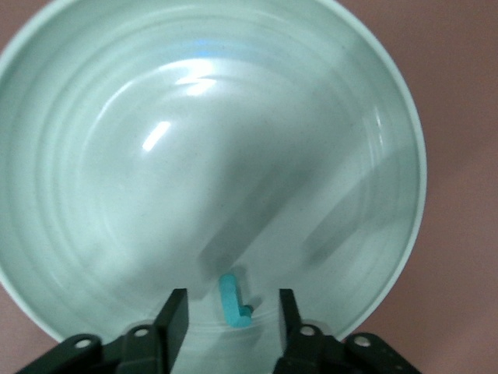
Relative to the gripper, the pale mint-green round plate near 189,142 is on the left.
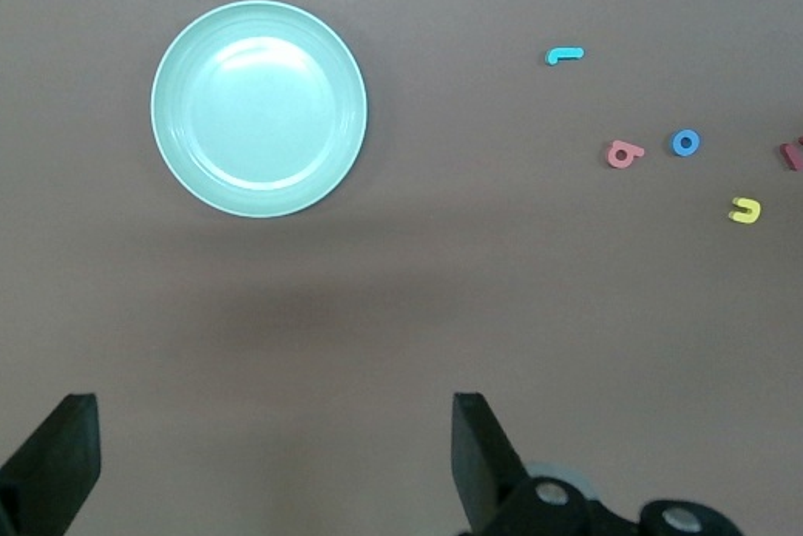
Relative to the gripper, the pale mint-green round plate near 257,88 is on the left.
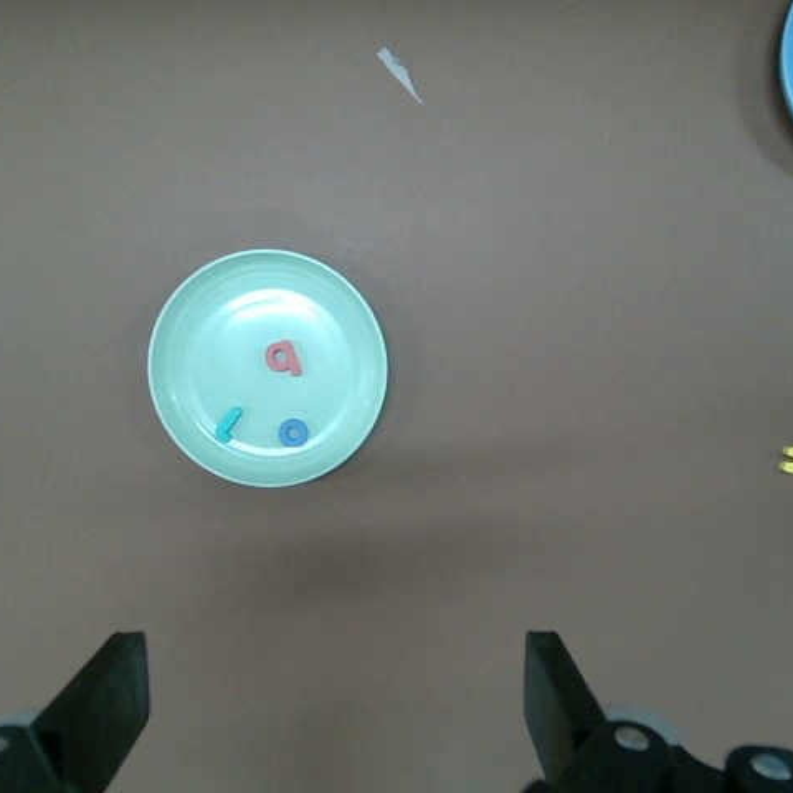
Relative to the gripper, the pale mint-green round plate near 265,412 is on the left.
